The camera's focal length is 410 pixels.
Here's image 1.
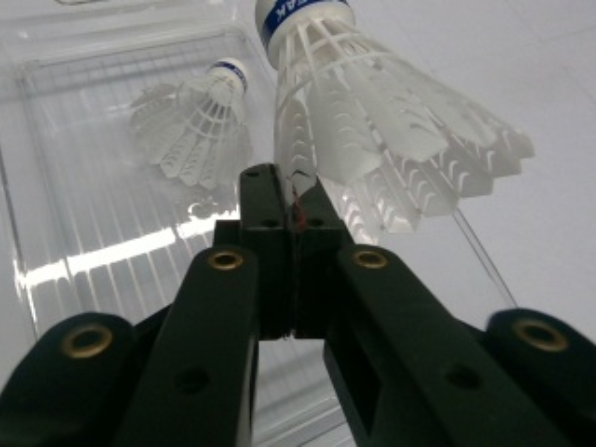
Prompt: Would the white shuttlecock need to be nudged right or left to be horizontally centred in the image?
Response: Right

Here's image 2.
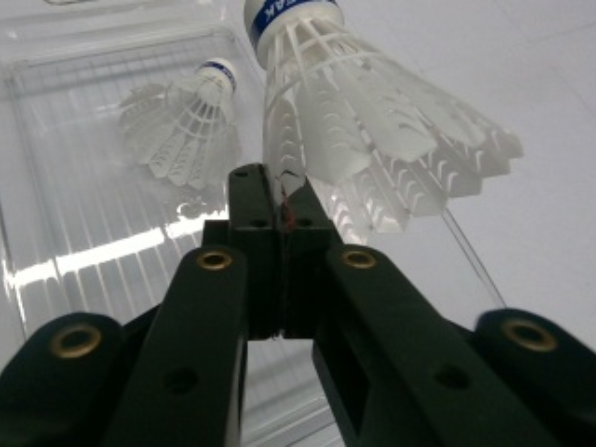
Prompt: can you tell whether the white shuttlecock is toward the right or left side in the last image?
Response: Left

